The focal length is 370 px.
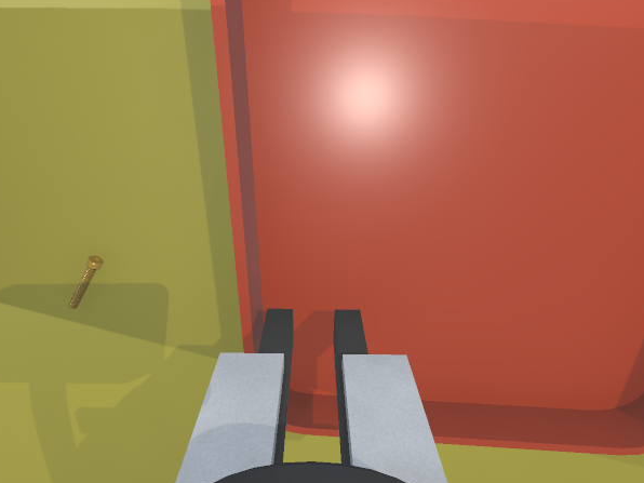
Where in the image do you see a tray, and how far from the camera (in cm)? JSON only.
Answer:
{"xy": [453, 193], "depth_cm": 14.2}

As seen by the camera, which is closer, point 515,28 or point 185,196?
point 515,28

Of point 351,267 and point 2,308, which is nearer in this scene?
point 351,267

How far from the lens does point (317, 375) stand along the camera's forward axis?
182 millimetres

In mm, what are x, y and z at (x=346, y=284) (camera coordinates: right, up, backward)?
(10, -18, -161)

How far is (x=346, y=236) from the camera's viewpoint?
152 mm

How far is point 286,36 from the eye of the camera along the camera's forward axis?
0.407 feet

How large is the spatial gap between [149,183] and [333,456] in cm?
17.1

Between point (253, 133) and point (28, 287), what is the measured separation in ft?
0.44

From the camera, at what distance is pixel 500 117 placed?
131mm

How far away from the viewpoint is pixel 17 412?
209 millimetres

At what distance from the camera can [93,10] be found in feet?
0.41

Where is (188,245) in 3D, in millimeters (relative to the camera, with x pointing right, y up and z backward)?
(-58, -2, -161)

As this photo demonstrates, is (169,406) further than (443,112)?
Yes

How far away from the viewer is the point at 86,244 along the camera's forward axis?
6.45 inches

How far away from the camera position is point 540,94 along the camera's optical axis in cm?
12.7

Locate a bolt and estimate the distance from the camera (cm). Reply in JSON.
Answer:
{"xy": [85, 280], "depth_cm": 16.6}

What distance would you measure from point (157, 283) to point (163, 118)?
7.4 centimetres

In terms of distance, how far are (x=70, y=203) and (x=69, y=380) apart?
0.10m
